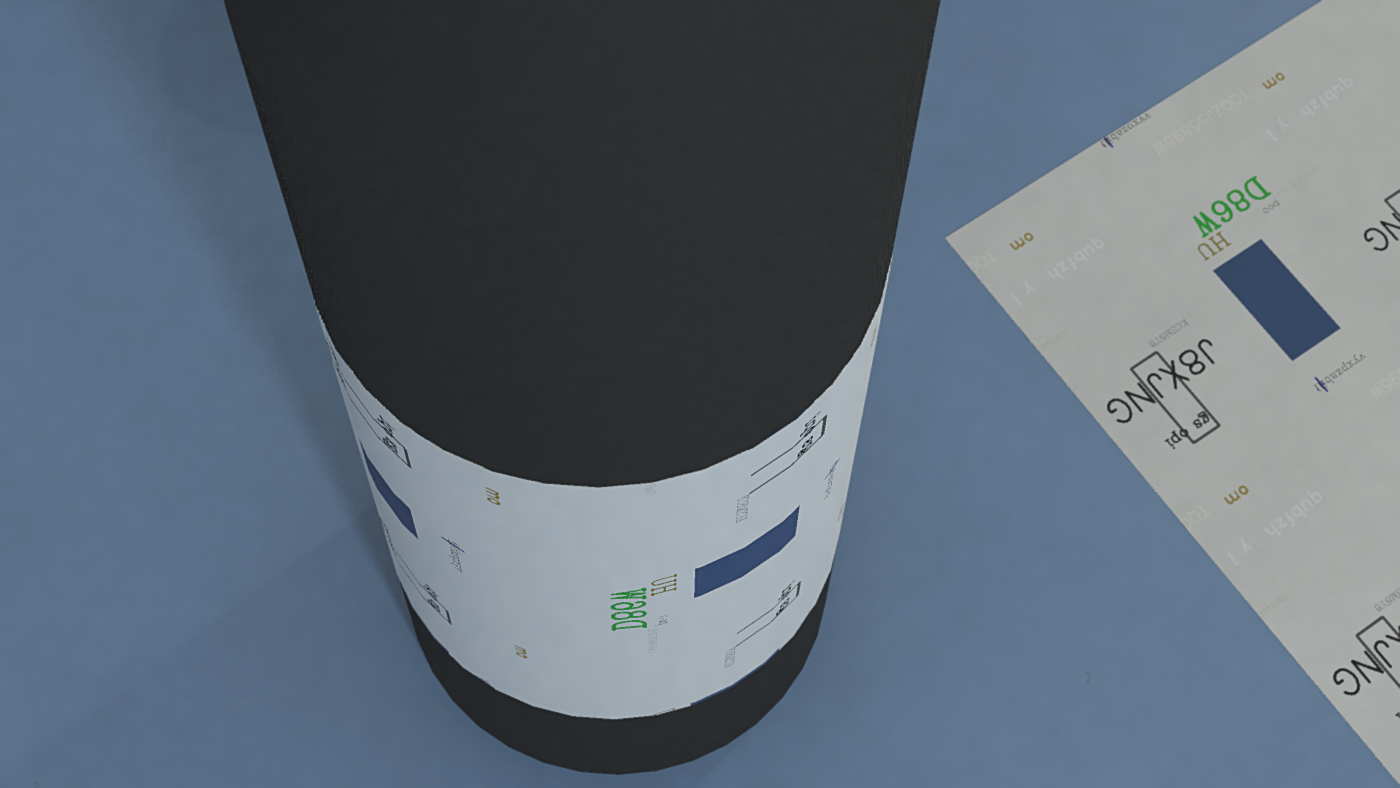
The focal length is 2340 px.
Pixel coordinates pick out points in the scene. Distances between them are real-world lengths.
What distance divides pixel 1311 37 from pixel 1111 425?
0.370 feet

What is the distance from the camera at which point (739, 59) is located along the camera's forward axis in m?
0.253

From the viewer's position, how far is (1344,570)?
0.493 m

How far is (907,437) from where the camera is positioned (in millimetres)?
504

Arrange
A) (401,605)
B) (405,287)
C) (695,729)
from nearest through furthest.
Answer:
1. (405,287)
2. (695,729)
3. (401,605)

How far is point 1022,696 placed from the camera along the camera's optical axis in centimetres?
48.1

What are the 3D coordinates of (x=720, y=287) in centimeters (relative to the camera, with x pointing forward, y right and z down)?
(28.2, 0.2, -1.3)

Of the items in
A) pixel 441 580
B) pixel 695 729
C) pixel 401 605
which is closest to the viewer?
pixel 441 580

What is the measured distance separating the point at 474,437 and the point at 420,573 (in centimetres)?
8.8

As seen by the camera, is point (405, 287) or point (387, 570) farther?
point (387, 570)

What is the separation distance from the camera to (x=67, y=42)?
1.779ft

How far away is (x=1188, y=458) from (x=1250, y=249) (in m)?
0.054

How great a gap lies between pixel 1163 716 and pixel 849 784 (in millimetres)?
66

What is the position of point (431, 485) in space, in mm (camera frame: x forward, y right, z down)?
(352, -40, 14)

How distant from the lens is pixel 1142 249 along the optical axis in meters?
0.524

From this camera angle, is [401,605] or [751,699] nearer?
[751,699]

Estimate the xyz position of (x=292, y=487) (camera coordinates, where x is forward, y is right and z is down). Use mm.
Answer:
(498, -87, 20)

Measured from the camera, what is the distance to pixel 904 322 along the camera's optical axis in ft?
1.692

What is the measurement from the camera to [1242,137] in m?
0.536

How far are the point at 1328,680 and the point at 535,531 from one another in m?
0.207

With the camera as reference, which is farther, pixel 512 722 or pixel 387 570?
pixel 387 570

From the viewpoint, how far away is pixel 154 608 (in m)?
0.486

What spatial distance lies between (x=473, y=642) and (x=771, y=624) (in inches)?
2.10
